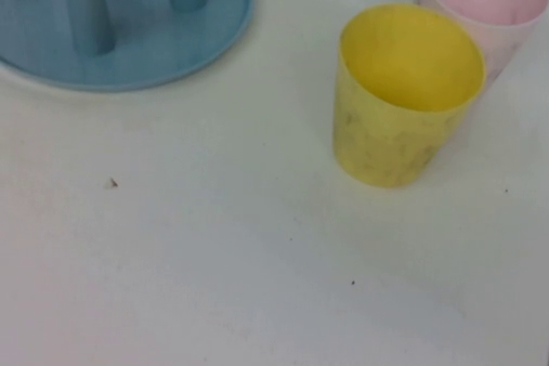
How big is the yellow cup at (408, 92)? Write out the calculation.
Actual span ≈ 10.2 cm
Opposite edges: (399, 186), (418, 5)
Span in the image = sqrt((418 - 399)^2 + (186 - 5)^2) = 182 px
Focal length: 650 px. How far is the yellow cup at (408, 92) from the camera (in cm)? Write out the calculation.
Depth = focal length * actual span / span in the image = 650 * 10.2 / 182 = 36.4 cm
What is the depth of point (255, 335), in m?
0.320
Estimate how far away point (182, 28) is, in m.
0.431
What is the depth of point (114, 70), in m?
0.400
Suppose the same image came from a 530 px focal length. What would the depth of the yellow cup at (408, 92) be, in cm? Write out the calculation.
Depth = focal length * actual span / span in the image = 530 * 10.2 / 182 = 29.7 cm
